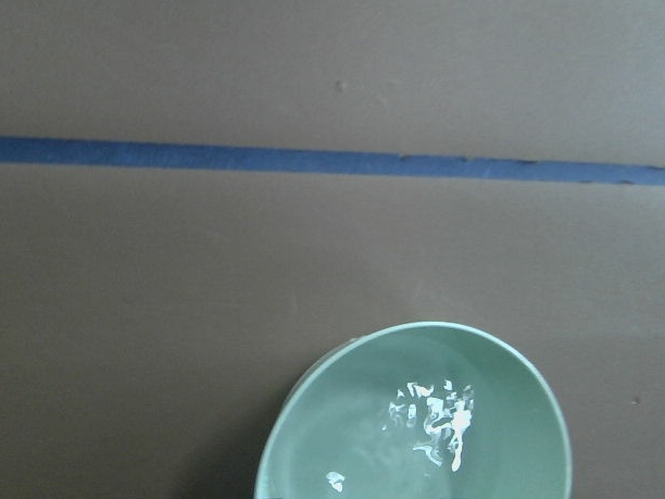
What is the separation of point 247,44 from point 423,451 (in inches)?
7.26

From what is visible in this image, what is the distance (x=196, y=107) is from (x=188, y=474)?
14.7 cm

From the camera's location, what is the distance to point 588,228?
244mm

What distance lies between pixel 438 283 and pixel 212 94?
0.125 m

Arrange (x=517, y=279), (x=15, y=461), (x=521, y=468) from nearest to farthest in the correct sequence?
1. (x=15, y=461)
2. (x=521, y=468)
3. (x=517, y=279)

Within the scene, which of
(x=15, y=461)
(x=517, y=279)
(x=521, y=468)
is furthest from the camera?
(x=517, y=279)

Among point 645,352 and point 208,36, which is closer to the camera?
point 208,36

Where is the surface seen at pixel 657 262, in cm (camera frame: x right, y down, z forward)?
(16.3, 0.7, 25.3)

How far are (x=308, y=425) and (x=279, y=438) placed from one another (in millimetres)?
12

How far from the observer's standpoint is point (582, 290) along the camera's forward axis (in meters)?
0.243

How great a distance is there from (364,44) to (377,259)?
0.305ft

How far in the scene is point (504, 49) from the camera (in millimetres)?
235

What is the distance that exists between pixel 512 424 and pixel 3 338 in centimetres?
20.2

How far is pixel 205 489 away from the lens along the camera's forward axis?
0.202 meters

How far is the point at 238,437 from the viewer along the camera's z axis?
206 mm

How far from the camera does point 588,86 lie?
0.245 metres

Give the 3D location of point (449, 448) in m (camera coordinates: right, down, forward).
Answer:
(0.050, 0.085, 0.214)

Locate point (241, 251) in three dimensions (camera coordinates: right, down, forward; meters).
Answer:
(-0.037, 0.001, 0.207)

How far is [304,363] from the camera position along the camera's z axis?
0.696 ft

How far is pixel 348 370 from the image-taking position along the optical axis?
0.669 ft

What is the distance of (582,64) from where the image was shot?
24.4 cm

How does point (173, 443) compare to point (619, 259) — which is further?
point (619, 259)

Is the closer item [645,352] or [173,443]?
[173,443]
